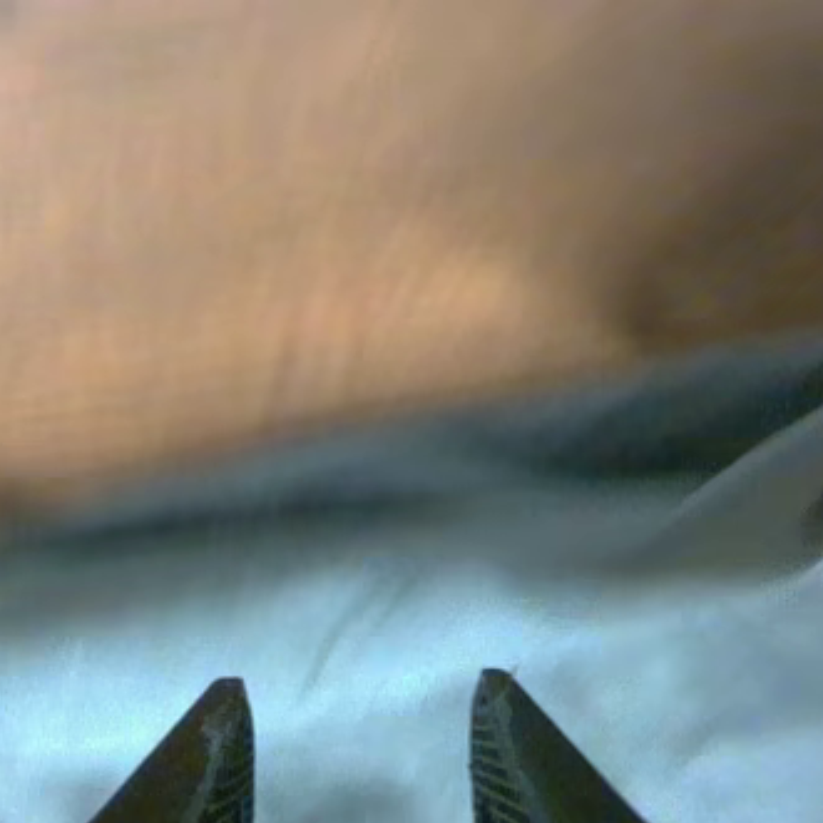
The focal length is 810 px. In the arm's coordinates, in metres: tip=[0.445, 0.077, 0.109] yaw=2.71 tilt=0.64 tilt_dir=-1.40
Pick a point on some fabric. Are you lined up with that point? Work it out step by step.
Fabric: pixel (791, 555)
Going straight down, the gripper lands at: (540, 622)
Offset right in the image ~ 0.057 m
Offset up in the image ~ 0.017 m
Image right, in the arm's axes = (cos(yaw), sin(yaw)) = (cos(2.71), sin(2.71)) = (-0.908, 0.418)
Image up, in the arm's axes = (-sin(yaw), cos(yaw)) = (-0.418, -0.908)
Move = offset right * image right + offset up * image up = 0.057 * (-0.908, 0.418) + 0.017 * (-0.418, -0.908) = (-0.059, 0.008) m
New position = tip + move = (0.445, 0.077) + (-0.059, 0.008) = (0.386, 0.085) m
Length of the move = sqrt((-0.059)**2 + 0.008**2) = 0.060 m
Lined up (within 0.02 m)? 0.060 >= 0.02, so no
